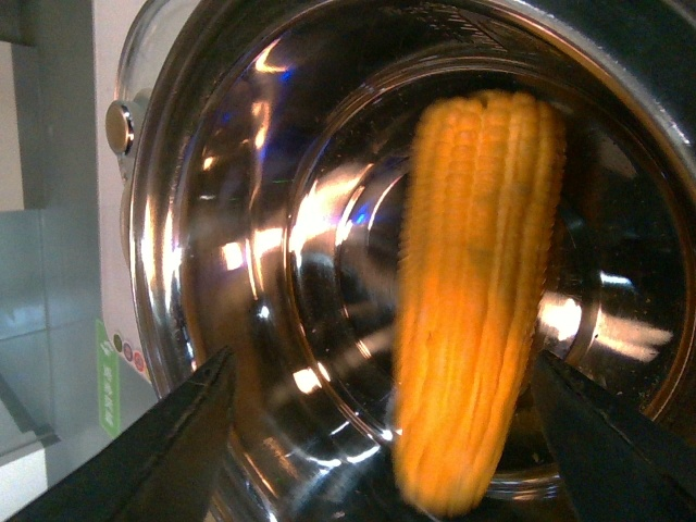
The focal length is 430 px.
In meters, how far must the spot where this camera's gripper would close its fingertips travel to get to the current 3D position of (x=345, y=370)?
0.153

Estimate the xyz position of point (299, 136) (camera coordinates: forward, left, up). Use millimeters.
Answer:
(210, 24, 63)

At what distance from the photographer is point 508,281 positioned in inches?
5.57

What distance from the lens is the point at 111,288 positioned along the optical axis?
53.9 cm

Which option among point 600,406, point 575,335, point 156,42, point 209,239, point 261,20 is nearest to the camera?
point 600,406

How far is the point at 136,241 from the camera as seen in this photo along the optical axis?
0.201 meters

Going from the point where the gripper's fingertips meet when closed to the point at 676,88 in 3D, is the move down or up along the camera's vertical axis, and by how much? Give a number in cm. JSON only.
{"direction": "up", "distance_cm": 5.2}

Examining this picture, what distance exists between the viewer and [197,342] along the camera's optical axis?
21.7 cm

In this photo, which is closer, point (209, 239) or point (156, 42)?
point (209, 239)

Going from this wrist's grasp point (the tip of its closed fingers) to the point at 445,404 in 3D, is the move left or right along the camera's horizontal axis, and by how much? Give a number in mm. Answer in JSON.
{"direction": "right", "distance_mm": 27}

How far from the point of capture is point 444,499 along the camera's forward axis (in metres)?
0.161

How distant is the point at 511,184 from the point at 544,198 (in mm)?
12

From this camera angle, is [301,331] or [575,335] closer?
[575,335]

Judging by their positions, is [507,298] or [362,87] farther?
[362,87]

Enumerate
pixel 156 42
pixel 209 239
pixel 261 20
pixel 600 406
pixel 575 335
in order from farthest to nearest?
pixel 156 42 > pixel 209 239 > pixel 575 335 > pixel 261 20 > pixel 600 406

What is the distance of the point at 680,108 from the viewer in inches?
2.84

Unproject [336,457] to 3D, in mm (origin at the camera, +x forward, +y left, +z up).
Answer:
(223, 6, -99)

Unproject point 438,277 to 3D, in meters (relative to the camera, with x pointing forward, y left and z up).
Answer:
(0.149, -0.031, -0.004)

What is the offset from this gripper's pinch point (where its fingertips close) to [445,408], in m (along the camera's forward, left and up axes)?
(0.053, -0.027, -0.028)

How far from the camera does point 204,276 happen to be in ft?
0.718

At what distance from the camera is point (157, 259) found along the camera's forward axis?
0.203m

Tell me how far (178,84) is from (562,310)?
174 mm

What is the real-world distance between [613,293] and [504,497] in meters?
0.093

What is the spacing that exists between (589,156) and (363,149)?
10.3 cm

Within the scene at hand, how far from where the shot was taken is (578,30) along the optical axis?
0.257 ft

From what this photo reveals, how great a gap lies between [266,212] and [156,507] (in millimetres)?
177

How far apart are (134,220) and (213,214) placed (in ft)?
0.117
